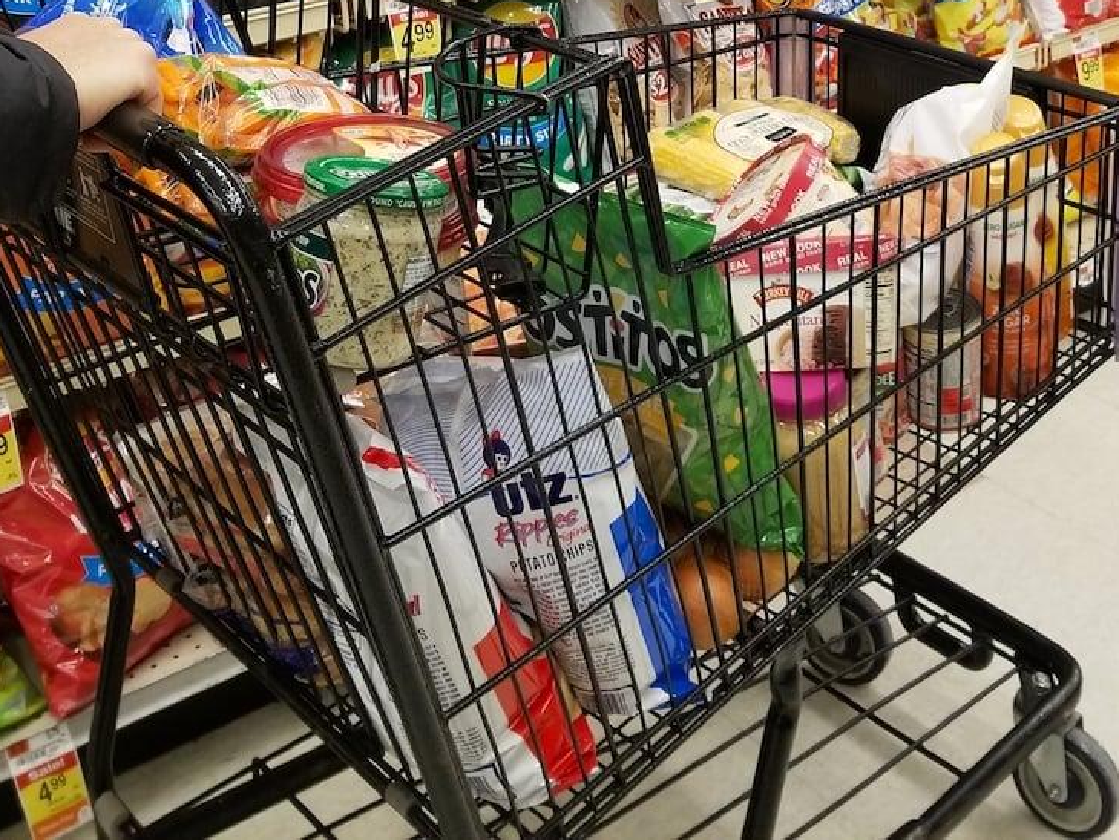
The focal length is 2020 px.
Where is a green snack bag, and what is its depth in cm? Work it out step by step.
Pixel: (664, 357)
Opposite edges: (535, 192), (790, 552)
Span in the image = √((790 - 535)² + (552 - 192)²) = 441 px
True span ≈ 38.2 cm
Distance from the camera = focal length · true span / span in the image = 2020 · 38.2 / 441 = 175.0 cm
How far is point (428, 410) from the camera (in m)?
1.650
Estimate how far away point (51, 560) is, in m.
2.419
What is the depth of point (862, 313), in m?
1.857
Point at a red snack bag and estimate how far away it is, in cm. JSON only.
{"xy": [55, 575], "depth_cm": 242.2}
